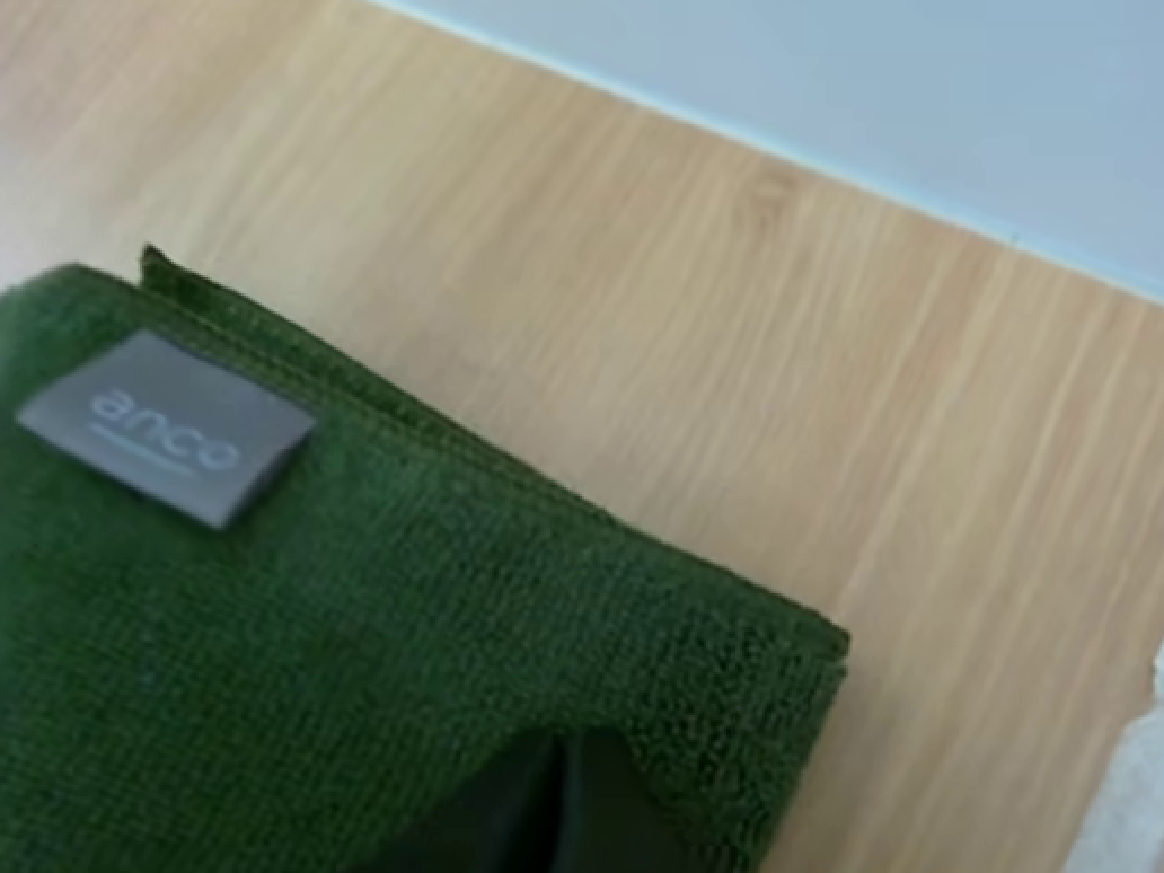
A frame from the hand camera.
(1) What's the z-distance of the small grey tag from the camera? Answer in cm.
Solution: about 13.6cm
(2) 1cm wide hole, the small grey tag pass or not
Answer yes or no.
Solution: no
